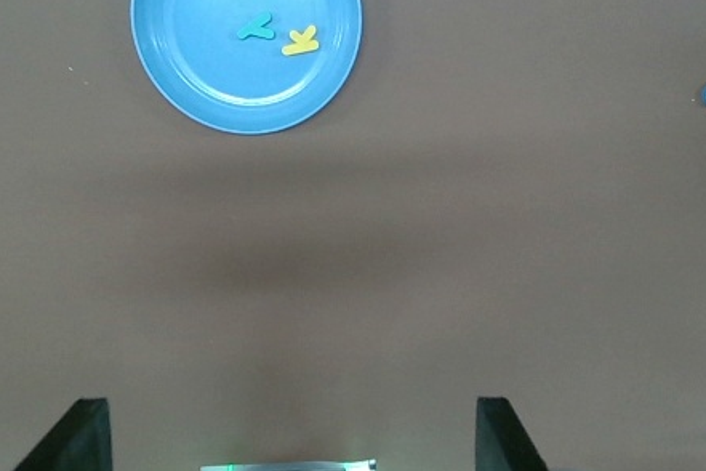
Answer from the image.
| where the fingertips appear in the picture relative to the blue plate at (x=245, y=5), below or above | below |
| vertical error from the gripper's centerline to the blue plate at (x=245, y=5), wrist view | up: 17.8 cm |
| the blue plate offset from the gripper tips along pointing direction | 39.7 cm |
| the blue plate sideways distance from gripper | left: 6.9 cm |
